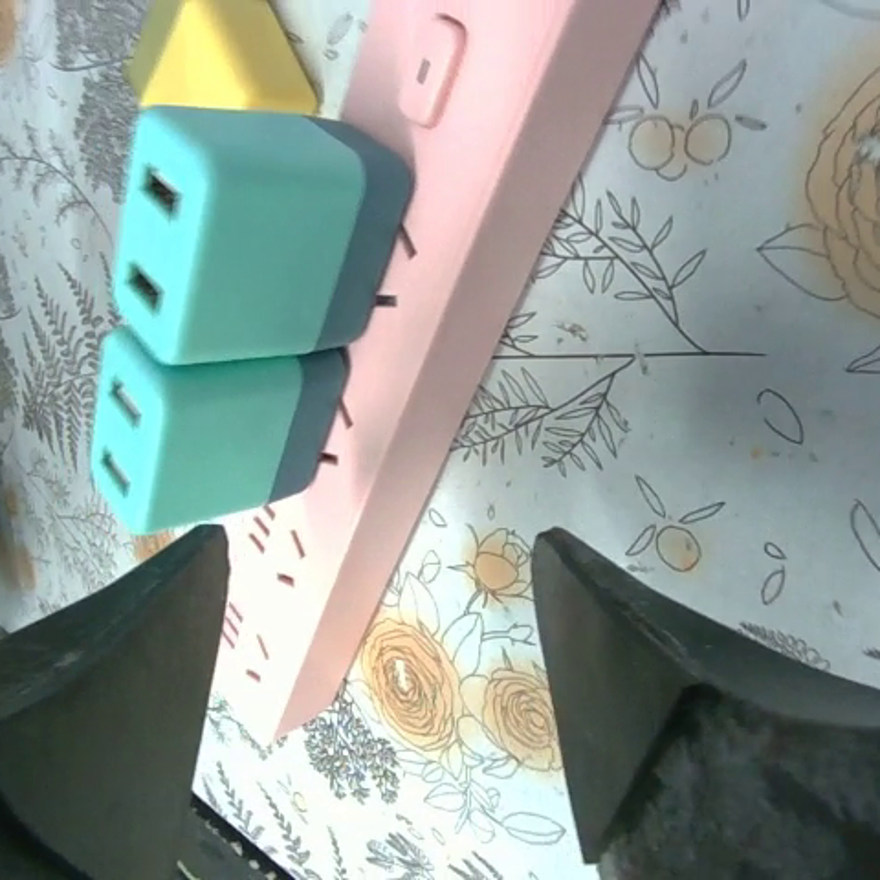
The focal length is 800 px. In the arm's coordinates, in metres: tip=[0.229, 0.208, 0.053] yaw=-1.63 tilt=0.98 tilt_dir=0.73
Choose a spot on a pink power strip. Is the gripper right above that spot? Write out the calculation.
Pink power strip: pixel (486, 83)
Going straight down, the gripper lands at: (531, 493)
Gap right in the image ≈ 0.010 m (measured in the arm's xy plane; from this camera angle, the point appears left of the landing spot)
Gap up in the image ≈ 0.082 m
Image right, in the arm's axes = (cos(yaw), sin(yaw)) = (cos(-1.63), sin(-1.63)) = (-0.059, -0.998)
Image up, in the arm's axes = (-sin(yaw), cos(yaw)) = (0.998, -0.059)
Move = gap right × image right + gap up × image up = 0.010 × (-0.059, -0.998) + 0.082 × (0.998, -0.059) = (0.081, -0.015) m
Target = tip + move = (0.229, 0.208) + (0.081, -0.015) = (0.310, 0.193) m
Length of the move = √(0.081² + (-0.015)²) = 0.082 m
Lined up (within 0.02 m)? 0.082 ≥ 0.02, so no
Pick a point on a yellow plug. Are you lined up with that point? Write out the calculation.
Yellow plug: pixel (217, 63)
Going straight down, the gripper lands at: (531, 493)
Gap right in the image ≈ -0.075 m
Gap up in the image ≈ 0.099 m
Image right, in the arm's axes = (cos(yaw), sin(yaw)) = (cos(-1.63), sin(-1.63)) = (-0.059, -0.998)
Image up, in the arm's axes = (-sin(yaw), cos(yaw)) = (0.998, -0.059)
Move = gap right × image right + gap up × image up = -0.075 × (-0.059, -0.998) + 0.099 × (0.998, -0.059) = (0.103, 0.069) m
Target = tip + move = (0.229, 0.208) + (0.103, 0.069) = (0.332, 0.277) m
Length of the move = √(0.103² + 0.069²) = 0.124 m
Lined up (within 0.02 m)? 0.124 ≥ 0.02, so no
